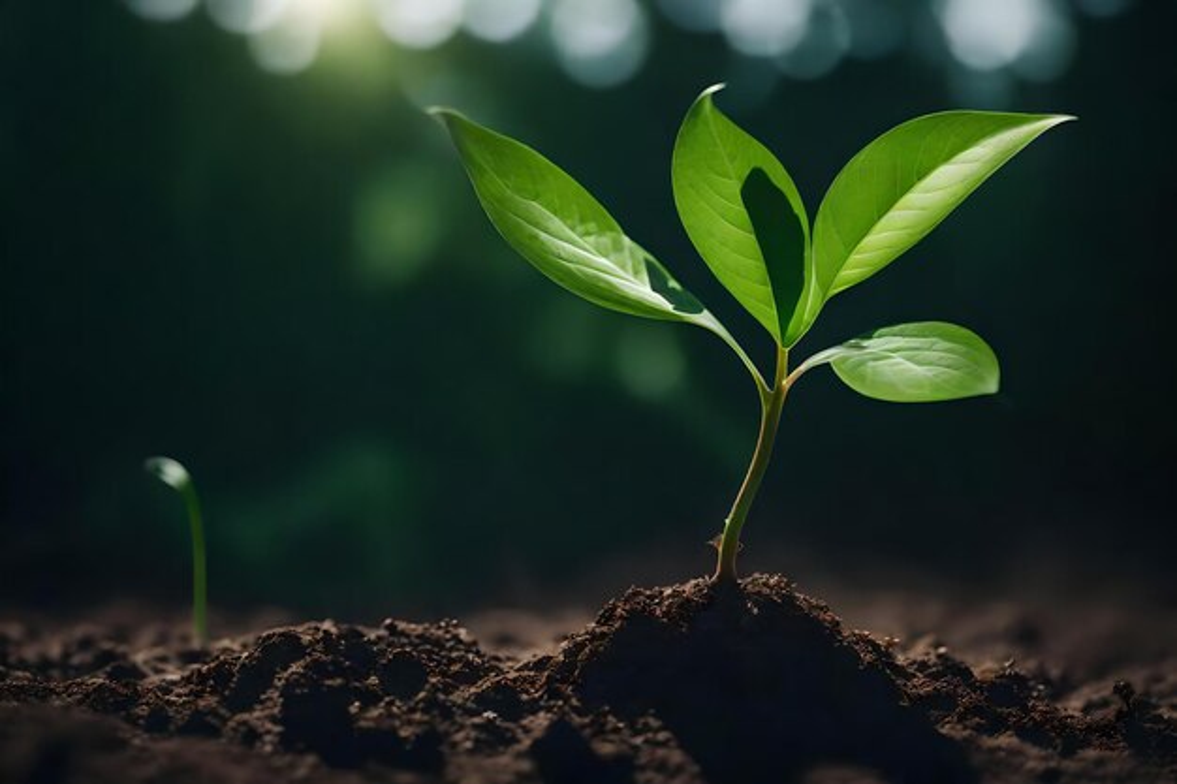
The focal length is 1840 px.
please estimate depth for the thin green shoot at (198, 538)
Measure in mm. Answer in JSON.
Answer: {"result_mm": 406}
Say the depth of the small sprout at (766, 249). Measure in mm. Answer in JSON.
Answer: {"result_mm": 318}
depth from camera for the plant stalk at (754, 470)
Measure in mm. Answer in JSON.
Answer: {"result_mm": 325}
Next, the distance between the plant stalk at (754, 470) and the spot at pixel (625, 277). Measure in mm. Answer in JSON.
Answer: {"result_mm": 41}
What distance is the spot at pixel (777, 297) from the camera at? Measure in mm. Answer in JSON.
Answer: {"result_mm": 318}
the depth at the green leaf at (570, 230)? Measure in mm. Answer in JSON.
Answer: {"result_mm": 325}
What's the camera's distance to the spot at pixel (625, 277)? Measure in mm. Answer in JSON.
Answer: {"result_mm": 325}
